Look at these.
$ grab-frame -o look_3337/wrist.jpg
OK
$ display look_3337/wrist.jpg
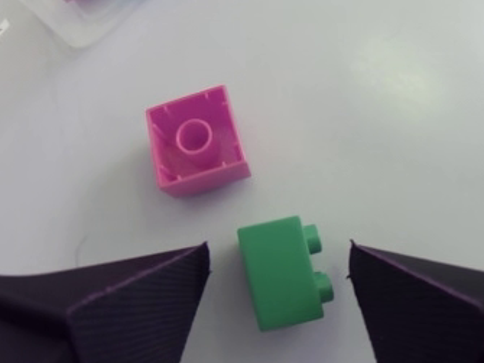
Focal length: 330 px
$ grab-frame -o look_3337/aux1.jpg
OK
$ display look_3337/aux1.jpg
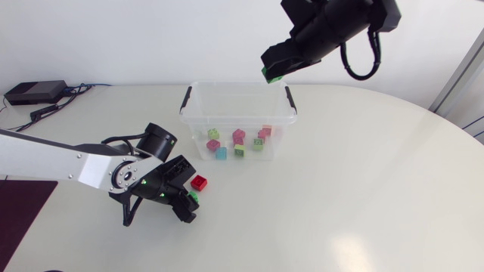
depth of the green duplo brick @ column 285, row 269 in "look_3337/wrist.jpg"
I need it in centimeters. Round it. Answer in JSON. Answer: {"result_cm": 9}
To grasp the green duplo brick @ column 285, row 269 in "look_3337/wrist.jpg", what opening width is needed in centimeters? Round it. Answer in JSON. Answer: {"result_cm": 2}
